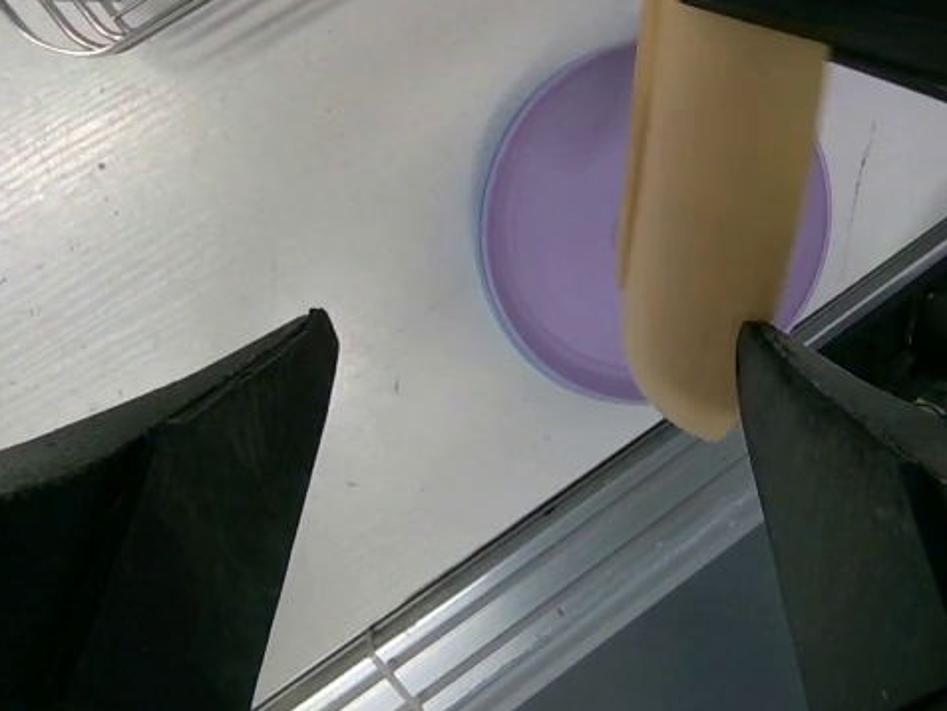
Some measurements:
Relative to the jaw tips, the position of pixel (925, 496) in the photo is lower.
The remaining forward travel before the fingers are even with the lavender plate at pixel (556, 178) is 21.7 centimetres.
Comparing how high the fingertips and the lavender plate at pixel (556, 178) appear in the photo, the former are lower.
